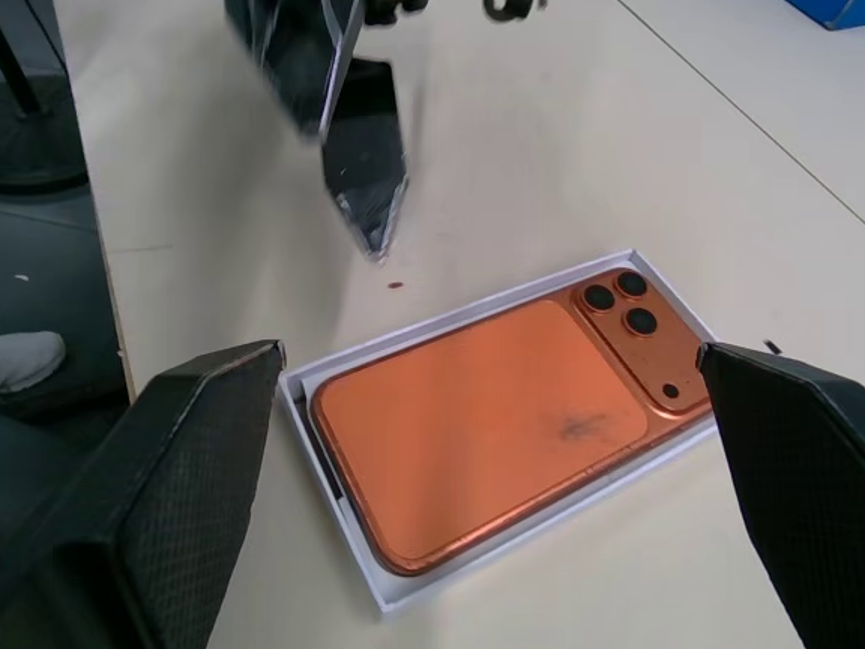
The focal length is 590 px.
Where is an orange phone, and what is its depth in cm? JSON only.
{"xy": [458, 433], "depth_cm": 23.1}
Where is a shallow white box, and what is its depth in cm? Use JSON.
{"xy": [392, 591], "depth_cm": 20.0}
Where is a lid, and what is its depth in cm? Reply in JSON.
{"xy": [837, 485], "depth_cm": 6.6}
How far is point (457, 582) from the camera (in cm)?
20.3
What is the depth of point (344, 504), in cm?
21.4
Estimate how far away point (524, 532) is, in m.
0.214
